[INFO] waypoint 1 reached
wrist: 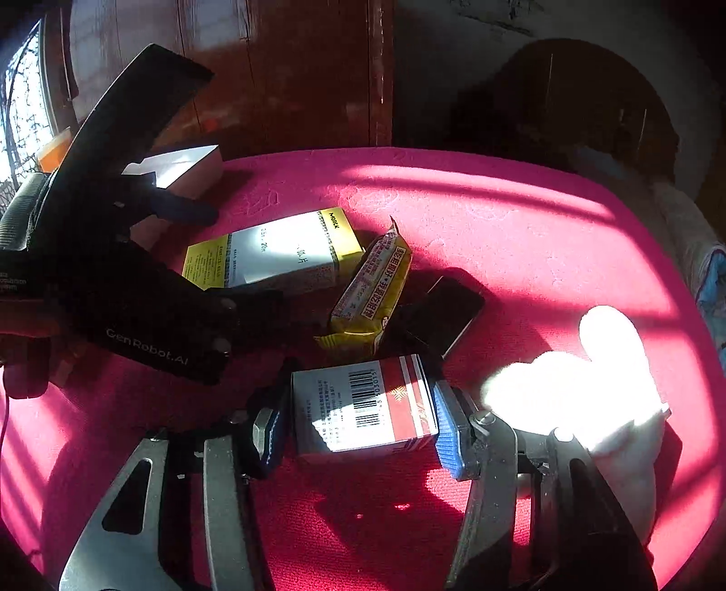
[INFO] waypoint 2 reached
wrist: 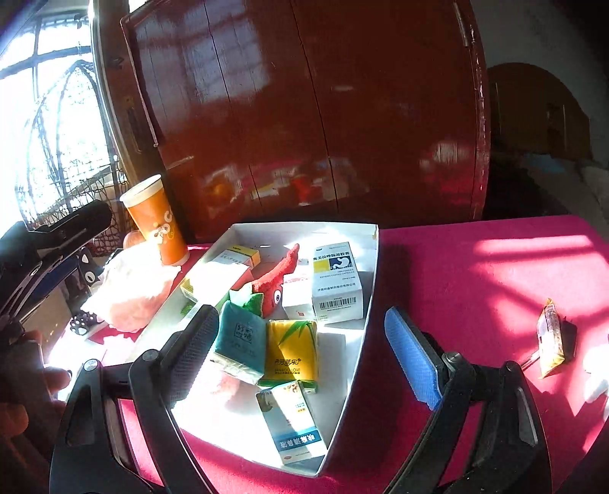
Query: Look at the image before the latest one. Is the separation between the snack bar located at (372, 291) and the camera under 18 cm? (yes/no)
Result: yes
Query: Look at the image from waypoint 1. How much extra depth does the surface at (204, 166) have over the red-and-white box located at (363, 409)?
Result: roughly 16 cm
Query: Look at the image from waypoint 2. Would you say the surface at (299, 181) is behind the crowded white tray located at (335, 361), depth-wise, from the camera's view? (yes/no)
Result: yes
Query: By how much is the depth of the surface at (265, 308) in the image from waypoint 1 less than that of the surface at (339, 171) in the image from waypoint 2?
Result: 19 cm
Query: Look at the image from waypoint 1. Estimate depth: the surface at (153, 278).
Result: roughly 9 cm
